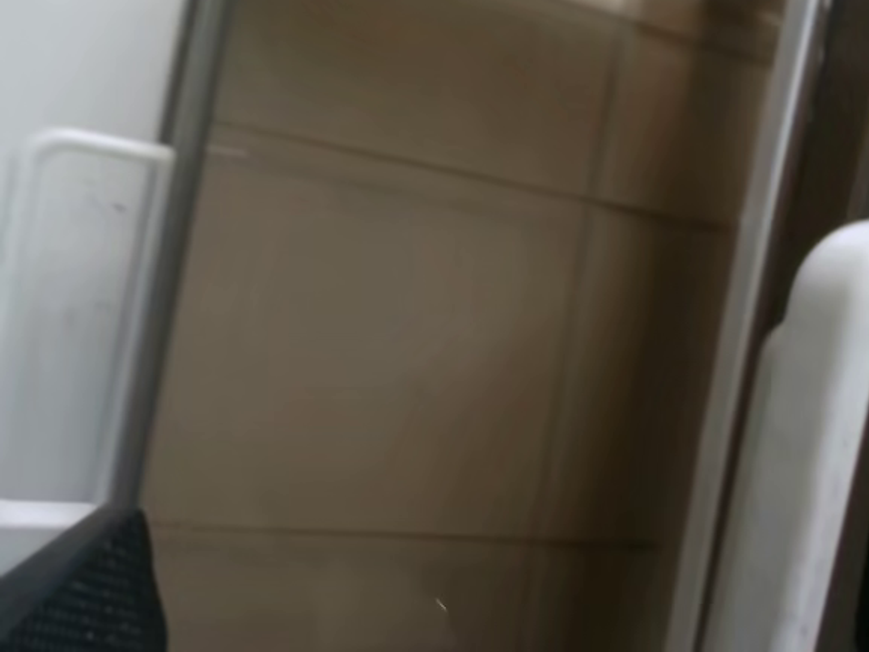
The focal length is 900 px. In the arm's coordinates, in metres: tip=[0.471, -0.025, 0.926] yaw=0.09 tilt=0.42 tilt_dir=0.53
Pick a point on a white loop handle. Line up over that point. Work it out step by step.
White loop handle: pixel (838, 426)
Going straight down, the gripper lands at: (268, 269)
Offset right in the picture ≈ 0.094 m
Offset up in the picture ≈ -0.014 m
Picture right, in the arm's axes = (cos(yaw), sin(yaw)) = (cos(0.09), sin(0.09)) = (0.996, 0.090)
Picture up, in the arm's axes = (-sin(yaw), cos(yaw)) = (-0.090, 0.996)
Move = offset right · picture right + offset up · picture up = 0.094 · (0.996, 0.090) + (-0.014) · (-0.090, 0.996) = (0.095, -0.005) m
New position = tip + move = (0.471, -0.025) + (0.095, -0.005) = (0.566, -0.030) m
Distance to move = √(0.095² + (-0.005)²) = 0.095 m
Lined up to begin with (within 0.02 m)? 0.095 ≥ 0.02, so no
